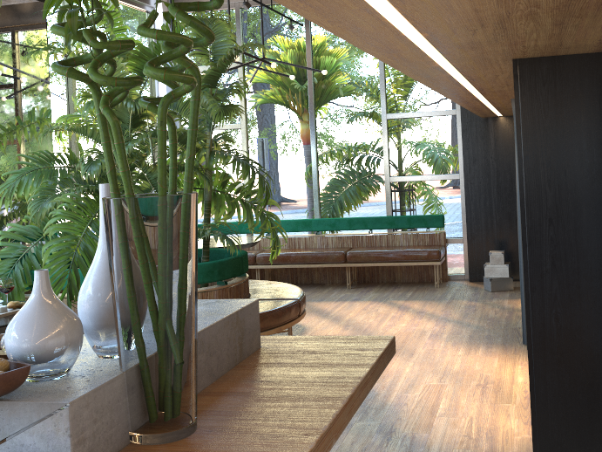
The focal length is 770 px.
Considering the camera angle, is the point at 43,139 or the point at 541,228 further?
the point at 43,139

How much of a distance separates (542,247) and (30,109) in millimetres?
5458

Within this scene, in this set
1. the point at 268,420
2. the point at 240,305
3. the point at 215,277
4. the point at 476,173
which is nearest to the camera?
the point at 268,420

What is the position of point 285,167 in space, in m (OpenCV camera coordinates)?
(-0.21, -0.79, 10.37)

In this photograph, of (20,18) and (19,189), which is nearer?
(19,189)

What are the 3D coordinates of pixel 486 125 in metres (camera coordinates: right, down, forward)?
(2.28, -1.23, 9.33)

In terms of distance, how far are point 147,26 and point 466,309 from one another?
6.86m

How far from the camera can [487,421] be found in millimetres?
4701

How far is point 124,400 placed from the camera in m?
1.69

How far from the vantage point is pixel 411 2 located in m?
1.98

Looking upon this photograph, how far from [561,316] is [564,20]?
150cm

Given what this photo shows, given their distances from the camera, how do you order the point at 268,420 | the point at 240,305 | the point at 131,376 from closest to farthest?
the point at 131,376 → the point at 268,420 → the point at 240,305

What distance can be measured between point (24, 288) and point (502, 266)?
509 cm

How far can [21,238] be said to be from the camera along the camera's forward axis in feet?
21.5

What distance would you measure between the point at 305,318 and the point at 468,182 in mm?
2870

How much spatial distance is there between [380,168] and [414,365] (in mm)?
4351

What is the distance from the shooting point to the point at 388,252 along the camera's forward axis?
9.39m

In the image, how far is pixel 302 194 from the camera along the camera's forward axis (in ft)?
33.9

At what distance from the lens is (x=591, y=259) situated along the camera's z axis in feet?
10.9

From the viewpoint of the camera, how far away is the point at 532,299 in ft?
11.2

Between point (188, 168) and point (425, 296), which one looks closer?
point (188, 168)

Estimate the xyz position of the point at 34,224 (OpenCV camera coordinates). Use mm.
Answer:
(-2269, -22, 6808)

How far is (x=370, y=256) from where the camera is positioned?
9.46 metres
